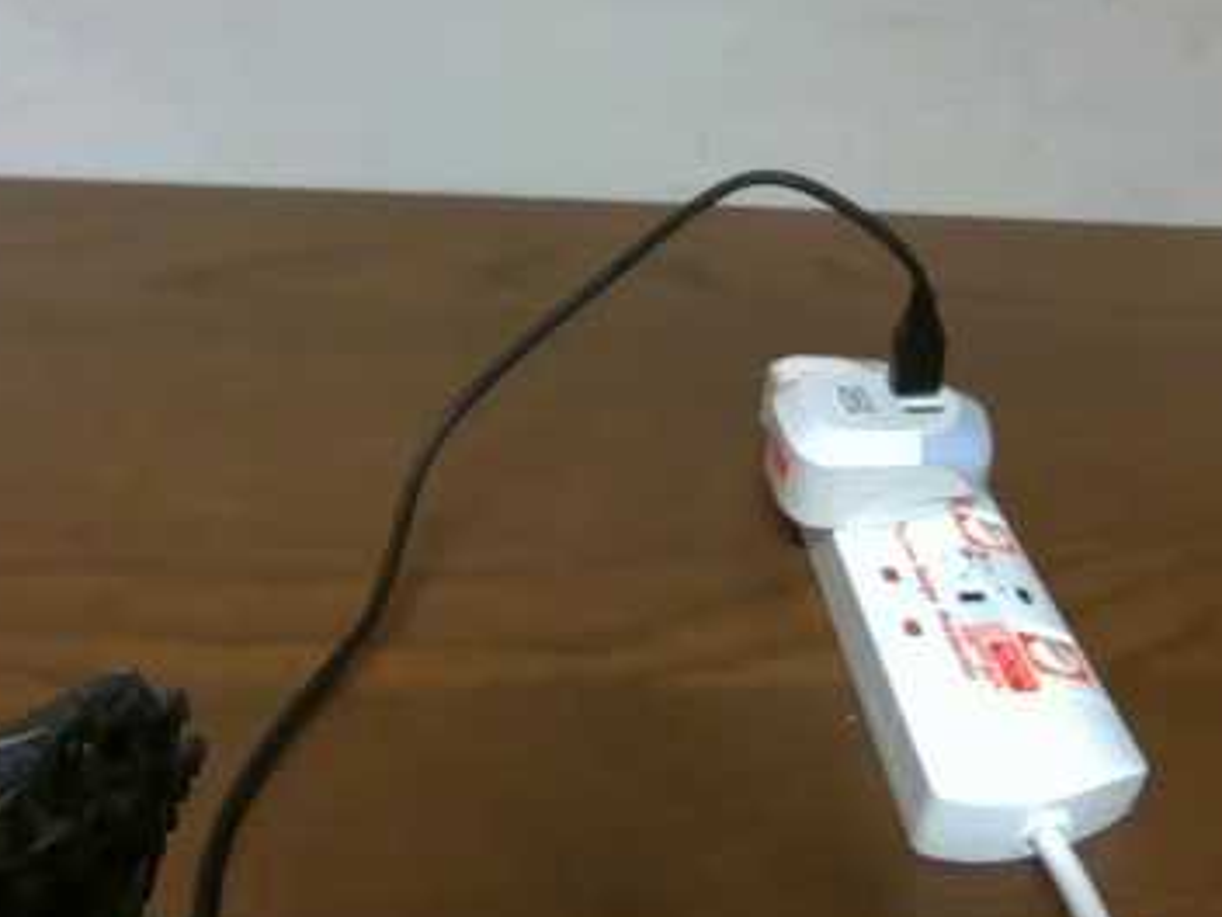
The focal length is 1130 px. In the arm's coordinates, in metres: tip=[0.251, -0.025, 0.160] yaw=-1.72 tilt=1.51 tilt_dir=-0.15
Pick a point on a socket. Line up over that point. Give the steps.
Socket: pixel (980, 665)
Where the gripper would land: below the image
Offset right in the image ≈ 0.082 m
Offset up in the image ≈ 0.162 m
Image right, in the arm's axes = (cos(yaw), sin(yaw)) = (cos(-1.72), sin(-1.72)) = (-0.149, -0.989)
Image up, in the arm's axes = (-sin(yaw), cos(yaw)) = (0.989, -0.149)
Move = offset right × image right + offset up × image up = 0.082 × (-0.149, -0.989) + 0.162 × (0.989, -0.149) = (0.148, -0.105) m
Target = tip + move = (0.251, -0.025) + (0.148, -0.105) = (0.399, -0.130) m
Length of the move = √(0.148² + (-0.105)²) = 0.181 m
Already lined up (within 0.02 m)? 0.181 ≥ 0.02, so no
